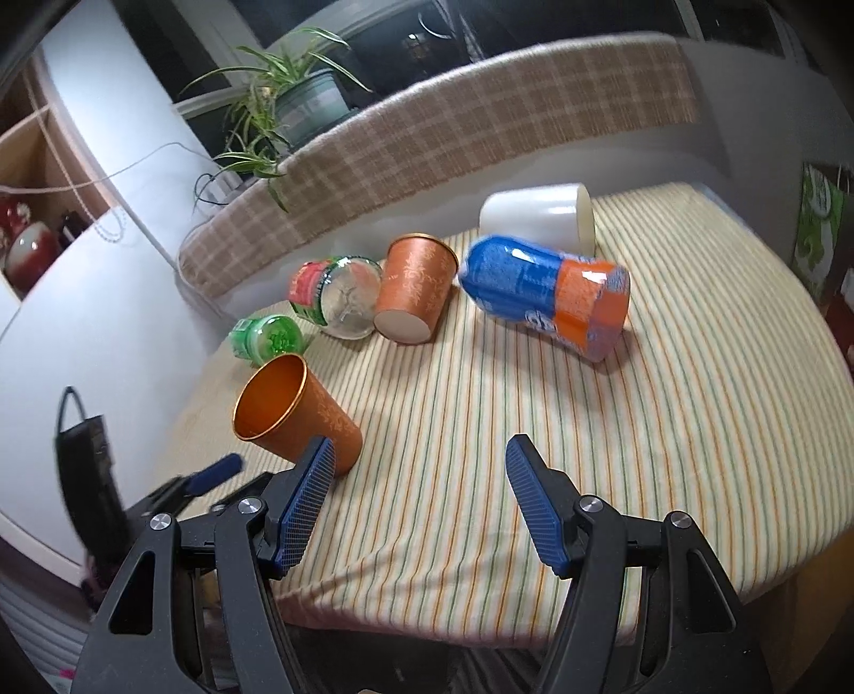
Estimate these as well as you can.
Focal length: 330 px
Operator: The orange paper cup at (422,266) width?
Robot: 0.058 meters
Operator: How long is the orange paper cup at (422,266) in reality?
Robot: 0.100 meters
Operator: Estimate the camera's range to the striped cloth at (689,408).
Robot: 0.146 meters
